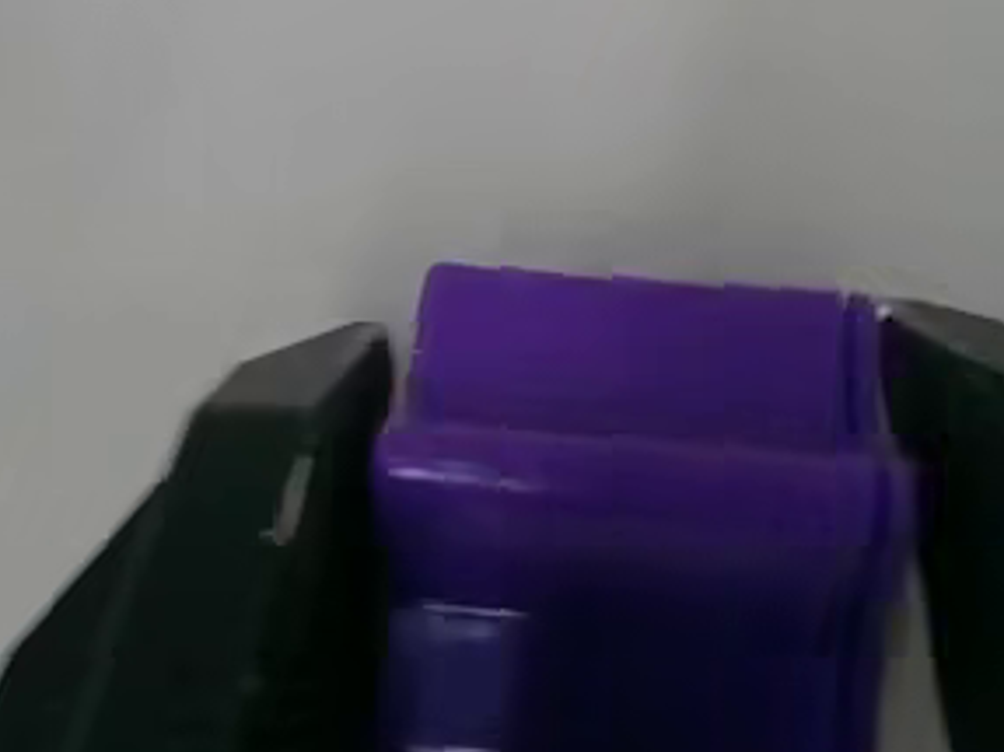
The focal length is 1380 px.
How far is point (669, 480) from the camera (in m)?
0.08
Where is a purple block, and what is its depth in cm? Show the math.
Location: (634, 540)
Endpoints: (376, 512), (901, 570)
Span in pixels = √((901 - 376)² + (570 - 512)²) = 528 px
Actual span ≈ 2.9 cm
Distance from the camera = focal length · actual span / span in pixels = 1380 · 2.9 / 528 = 7.6 cm
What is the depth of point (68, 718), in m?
0.06
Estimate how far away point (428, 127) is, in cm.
12.0
